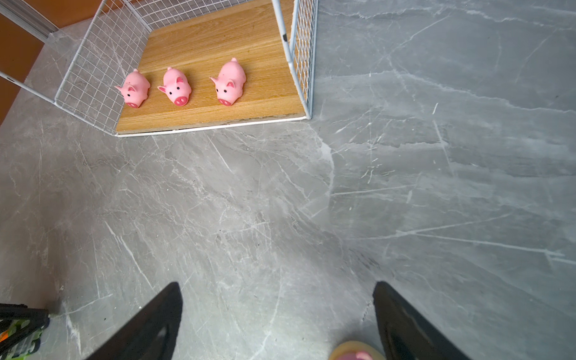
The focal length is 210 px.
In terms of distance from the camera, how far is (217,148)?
0.260 meters

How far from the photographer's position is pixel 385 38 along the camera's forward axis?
0.782 ft

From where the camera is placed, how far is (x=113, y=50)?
1.304 feet

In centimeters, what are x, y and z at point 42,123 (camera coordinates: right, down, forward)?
(-49.2, -10.5, 39.6)

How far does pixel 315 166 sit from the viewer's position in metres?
0.220

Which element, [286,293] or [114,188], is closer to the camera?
[286,293]

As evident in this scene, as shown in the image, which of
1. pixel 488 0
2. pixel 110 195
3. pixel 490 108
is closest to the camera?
pixel 490 108

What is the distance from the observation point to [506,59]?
7.85 inches

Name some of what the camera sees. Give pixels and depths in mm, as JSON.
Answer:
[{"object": "shelf", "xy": [230, 42], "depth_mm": 289}]

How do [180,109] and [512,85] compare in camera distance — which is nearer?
[512,85]

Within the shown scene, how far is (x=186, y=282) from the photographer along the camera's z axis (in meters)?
0.223

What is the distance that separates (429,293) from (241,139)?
0.724 feet

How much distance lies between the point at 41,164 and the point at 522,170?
2.120ft

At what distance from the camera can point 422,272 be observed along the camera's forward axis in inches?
6.84

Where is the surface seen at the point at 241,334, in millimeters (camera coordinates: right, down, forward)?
(-42, 129, 196)

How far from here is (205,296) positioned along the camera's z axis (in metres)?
0.213

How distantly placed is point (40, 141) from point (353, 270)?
0.577 metres

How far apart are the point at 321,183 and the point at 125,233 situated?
0.251m
